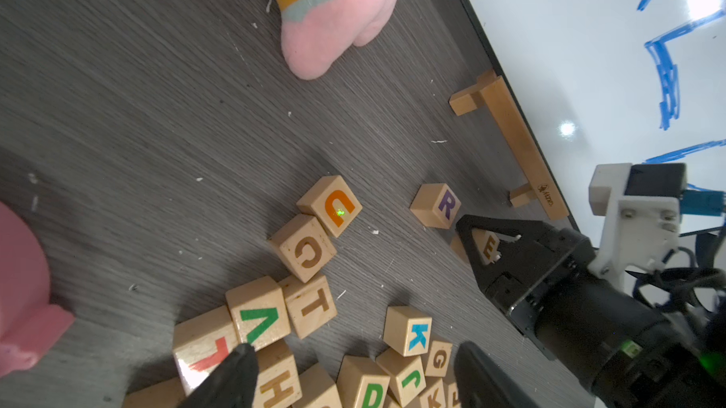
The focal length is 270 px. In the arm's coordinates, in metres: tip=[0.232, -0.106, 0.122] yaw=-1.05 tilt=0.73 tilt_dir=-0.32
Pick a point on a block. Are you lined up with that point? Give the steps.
Block: at (302, 245)
Where the gripper would land if it went straight down: (277, 297)
Offset right in the image ≈ 0.015 m
Offset up in the image ≈ 0.028 m
Image right, in the arm's axes = (cos(yaw), sin(yaw)) = (cos(-1.05), sin(-1.05)) = (0.498, -0.867)
Image up, in the arm's axes = (-sin(yaw), cos(yaw)) = (0.867, 0.498)
Move = offset right × image right + offset up × image up = 0.015 × (0.498, -0.867) + 0.028 × (0.867, 0.498) = (0.032, 0.001) m
Goal = tip + move = (0.232, -0.106) + (0.032, 0.001) = (0.264, -0.105) m
Length of the move = √(0.032² + 0.001²) = 0.032 m
Lined up (within 0.02 m)? 0.032 ≥ 0.02, so no
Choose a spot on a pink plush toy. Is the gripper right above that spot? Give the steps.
Pink plush toy: at (334, 12)
Where the gripper would land if it went straight down: (277, 297)
Offset right in the image ≈ 0.021 m
Offset up in the image ≈ 0.149 m
Image right, in the arm's axes = (cos(yaw), sin(yaw)) = (cos(-1.05), sin(-1.05)) = (0.498, -0.867)
Image up, in the arm's axes = (-sin(yaw), cos(yaw)) = (0.867, 0.498)
Move = offset right × image right + offset up × image up = 0.021 × (0.498, -0.867) + 0.149 × (0.867, 0.498) = (0.140, 0.056) m
Goal = tip + move = (0.232, -0.106) + (0.140, 0.056) = (0.372, -0.050) m
Length of the move = √(0.140² + 0.056²) = 0.151 m
Lined up (within 0.02 m)? 0.151 ≥ 0.02, so no
